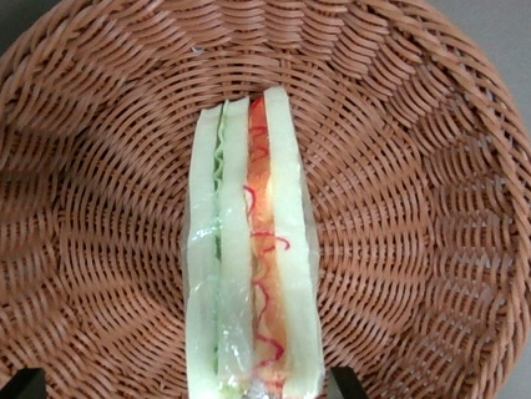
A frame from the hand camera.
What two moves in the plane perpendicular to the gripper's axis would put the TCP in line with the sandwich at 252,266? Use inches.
The gripper should go 0.5 inches to the right and 1.2 inches up.
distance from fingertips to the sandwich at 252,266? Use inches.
1.8 inches in a straight line.
